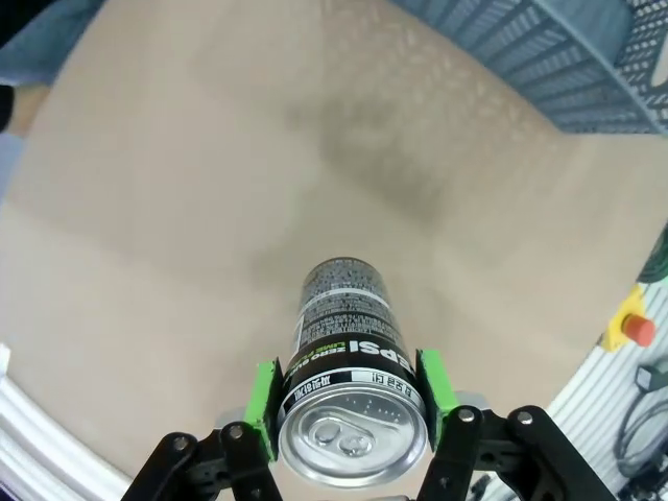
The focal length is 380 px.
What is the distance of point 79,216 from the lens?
28.2cm

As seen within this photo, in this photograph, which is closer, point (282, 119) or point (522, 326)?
point (282, 119)

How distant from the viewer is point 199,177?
0.282 meters

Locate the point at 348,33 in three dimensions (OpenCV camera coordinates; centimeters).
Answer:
(0.5, -19.0, 26.4)

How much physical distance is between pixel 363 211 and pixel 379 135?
0.062m

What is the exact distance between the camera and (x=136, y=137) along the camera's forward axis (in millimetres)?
272

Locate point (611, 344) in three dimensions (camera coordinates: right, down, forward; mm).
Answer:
(371, 103, 421)

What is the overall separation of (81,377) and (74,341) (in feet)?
0.131

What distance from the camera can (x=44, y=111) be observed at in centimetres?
25.9

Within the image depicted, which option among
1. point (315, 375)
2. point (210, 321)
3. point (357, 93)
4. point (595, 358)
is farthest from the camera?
point (595, 358)

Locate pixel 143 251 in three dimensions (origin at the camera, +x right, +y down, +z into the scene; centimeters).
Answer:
(-16.9, -1.6, 29.2)

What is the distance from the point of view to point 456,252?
11.90 inches

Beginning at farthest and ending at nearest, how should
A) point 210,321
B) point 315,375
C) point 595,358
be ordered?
1. point 595,358
2. point 210,321
3. point 315,375

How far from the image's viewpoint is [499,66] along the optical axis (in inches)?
10.02

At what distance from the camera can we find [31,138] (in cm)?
26.3

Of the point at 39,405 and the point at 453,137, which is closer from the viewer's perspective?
the point at 453,137

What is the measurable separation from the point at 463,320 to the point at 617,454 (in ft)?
1.894

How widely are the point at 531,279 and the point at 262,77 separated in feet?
0.940

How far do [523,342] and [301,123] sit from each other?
0.276 metres

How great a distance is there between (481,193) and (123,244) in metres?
0.308

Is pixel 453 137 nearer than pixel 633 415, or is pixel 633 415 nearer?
pixel 453 137

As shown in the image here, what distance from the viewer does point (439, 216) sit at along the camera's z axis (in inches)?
11.64

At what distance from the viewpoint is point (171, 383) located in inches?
12.50
